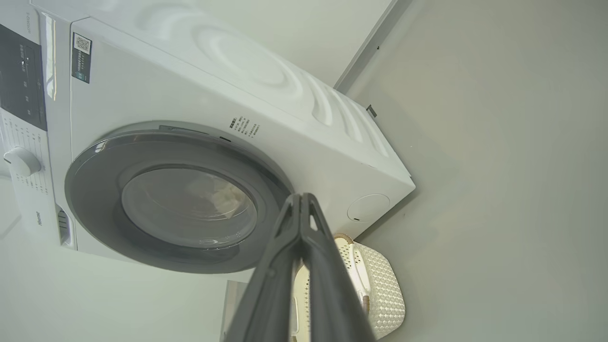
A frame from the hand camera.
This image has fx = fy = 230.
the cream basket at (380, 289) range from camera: 48.2 cm
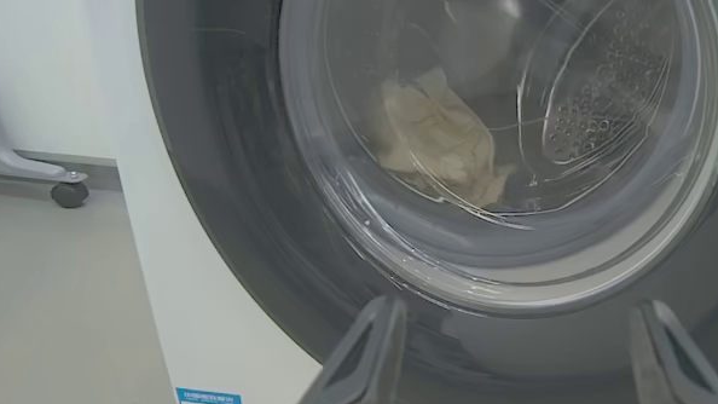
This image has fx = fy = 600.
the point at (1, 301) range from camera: 108.6 cm
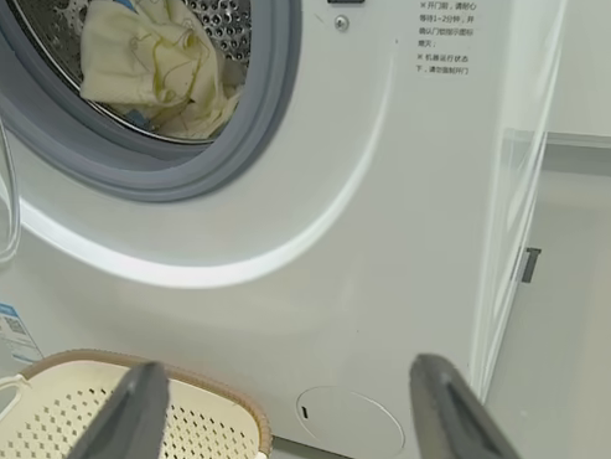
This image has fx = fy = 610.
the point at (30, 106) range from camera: 53.5 cm
